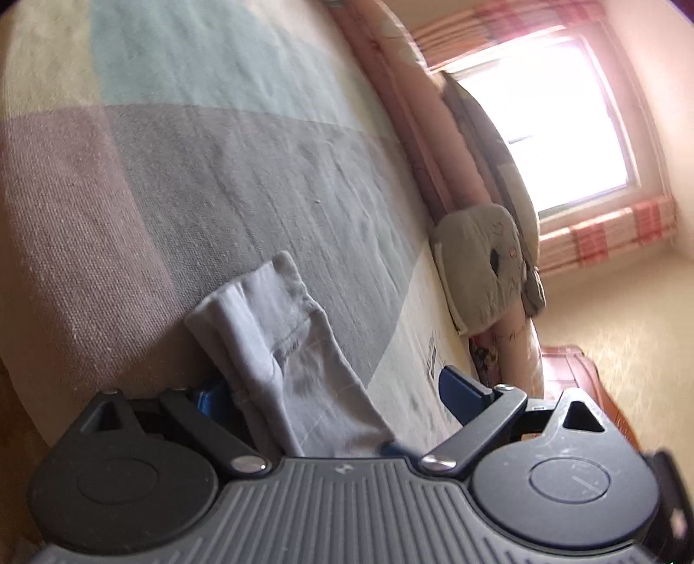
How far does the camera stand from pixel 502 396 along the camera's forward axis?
8.9 cm

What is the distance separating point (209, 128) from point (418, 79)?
0.840 metres

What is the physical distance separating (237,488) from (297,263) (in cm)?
17.6

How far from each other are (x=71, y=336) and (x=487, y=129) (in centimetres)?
107.8

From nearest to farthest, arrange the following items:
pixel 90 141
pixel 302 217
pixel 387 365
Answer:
pixel 90 141 < pixel 302 217 < pixel 387 365

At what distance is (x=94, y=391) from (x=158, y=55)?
0.646 ft

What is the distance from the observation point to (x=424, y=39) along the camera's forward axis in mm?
1845

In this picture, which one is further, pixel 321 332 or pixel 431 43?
pixel 431 43

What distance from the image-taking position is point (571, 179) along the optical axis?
2.141 m

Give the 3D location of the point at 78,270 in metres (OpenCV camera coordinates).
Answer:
(-0.097, -0.008, 0.089)

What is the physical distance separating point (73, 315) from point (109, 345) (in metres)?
0.018

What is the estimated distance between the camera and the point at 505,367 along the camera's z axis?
992mm

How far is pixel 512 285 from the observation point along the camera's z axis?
0.795 meters

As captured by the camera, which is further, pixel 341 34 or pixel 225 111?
pixel 341 34

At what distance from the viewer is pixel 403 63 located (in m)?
0.754

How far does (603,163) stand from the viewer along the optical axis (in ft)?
6.374

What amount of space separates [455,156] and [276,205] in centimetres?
78.4

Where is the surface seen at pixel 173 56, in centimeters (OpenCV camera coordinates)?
(-11.4, -15.8, 15.1)

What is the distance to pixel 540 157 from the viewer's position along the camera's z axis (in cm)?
217.6

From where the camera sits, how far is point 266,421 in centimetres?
12.2

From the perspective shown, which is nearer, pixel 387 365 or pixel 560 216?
pixel 387 365

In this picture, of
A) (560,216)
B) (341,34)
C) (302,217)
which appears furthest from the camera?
(560,216)

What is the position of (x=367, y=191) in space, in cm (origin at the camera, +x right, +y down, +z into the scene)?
(3.0, -13.1, 40.4)
